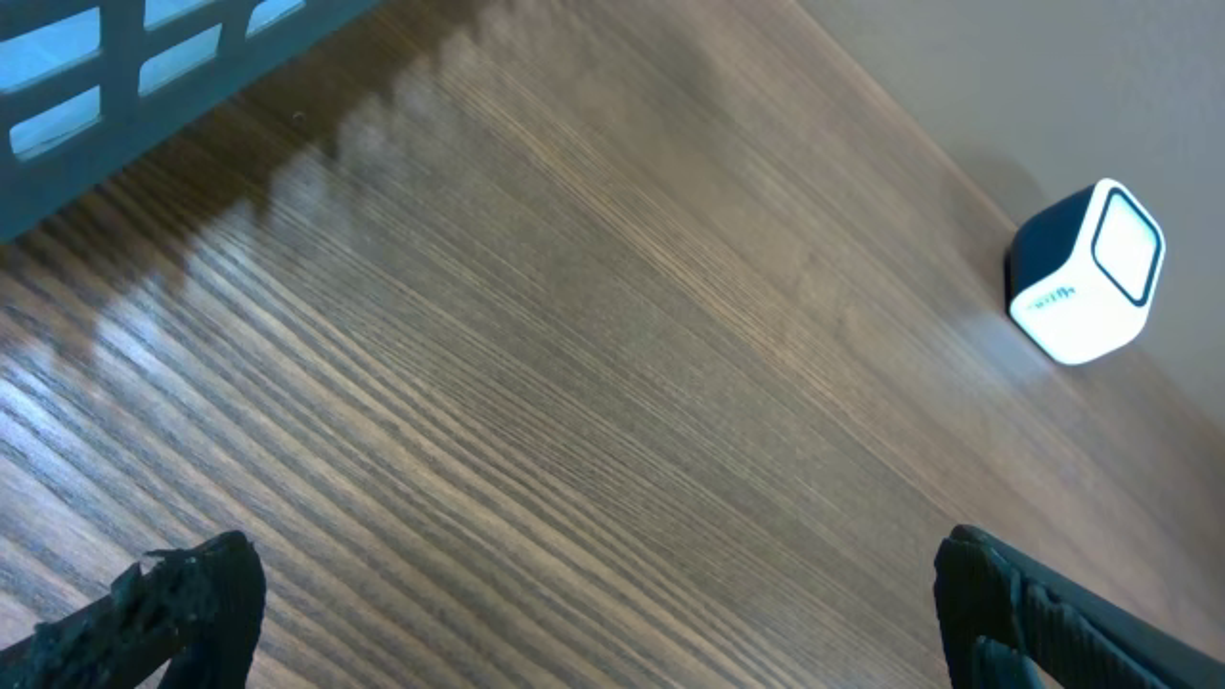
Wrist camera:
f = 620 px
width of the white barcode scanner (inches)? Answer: ~5.3 inches
